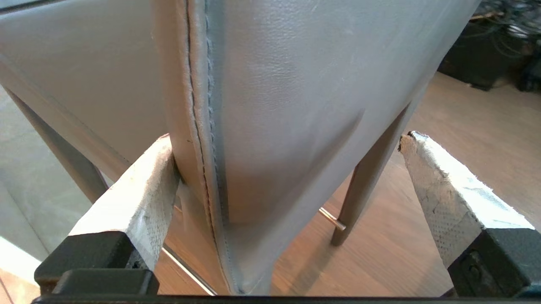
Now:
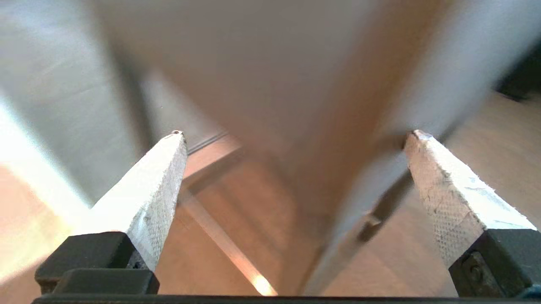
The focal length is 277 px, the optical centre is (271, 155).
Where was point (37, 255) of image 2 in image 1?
out of view
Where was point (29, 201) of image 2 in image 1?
out of view
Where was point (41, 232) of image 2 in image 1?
out of view
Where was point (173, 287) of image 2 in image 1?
out of view
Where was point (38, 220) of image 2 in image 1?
out of view
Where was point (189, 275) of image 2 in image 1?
out of view
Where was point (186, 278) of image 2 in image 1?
out of view
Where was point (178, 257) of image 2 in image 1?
out of view
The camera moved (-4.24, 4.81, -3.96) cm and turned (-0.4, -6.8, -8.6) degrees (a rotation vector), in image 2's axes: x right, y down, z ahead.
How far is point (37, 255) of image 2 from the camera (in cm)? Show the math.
Match in image 1: out of view, so can't triangulate
Depth ~ 63.4 cm
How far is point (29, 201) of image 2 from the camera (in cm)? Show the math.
Match in image 1: out of view, so can't triangulate
Depth ~ 72.4 cm
